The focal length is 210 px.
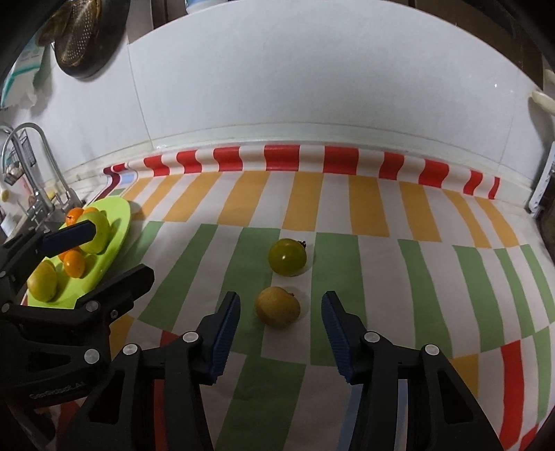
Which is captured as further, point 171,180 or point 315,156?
point 171,180

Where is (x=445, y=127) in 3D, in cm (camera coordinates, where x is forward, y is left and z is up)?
(19.4, -22.4, 15.1)

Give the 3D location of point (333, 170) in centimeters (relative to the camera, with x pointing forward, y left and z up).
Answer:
(25.9, -6.8, 8.8)

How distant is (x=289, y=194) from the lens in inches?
9.32

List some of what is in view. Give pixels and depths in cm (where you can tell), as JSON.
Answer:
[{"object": "faucet", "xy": [27, 167]}, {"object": "rounder green fruit", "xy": [287, 257], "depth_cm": 15.0}, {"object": "small yellow fruit", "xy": [278, 305], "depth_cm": 12.4}]

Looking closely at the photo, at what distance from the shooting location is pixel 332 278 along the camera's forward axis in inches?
6.26

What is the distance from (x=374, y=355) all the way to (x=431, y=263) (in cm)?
14.2

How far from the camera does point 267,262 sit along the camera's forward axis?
0.570 ft

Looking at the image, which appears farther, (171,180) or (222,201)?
(171,180)

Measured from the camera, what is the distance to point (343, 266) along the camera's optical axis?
16.6 cm

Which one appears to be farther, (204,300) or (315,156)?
(315,156)

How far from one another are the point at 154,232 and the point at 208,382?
0.199 meters

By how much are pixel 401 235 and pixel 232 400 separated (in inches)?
7.73

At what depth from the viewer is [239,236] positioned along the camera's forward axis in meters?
0.196

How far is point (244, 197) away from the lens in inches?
9.38

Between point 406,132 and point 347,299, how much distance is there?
23.0 centimetres

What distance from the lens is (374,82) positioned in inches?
7.27

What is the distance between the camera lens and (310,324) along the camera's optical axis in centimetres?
13.5
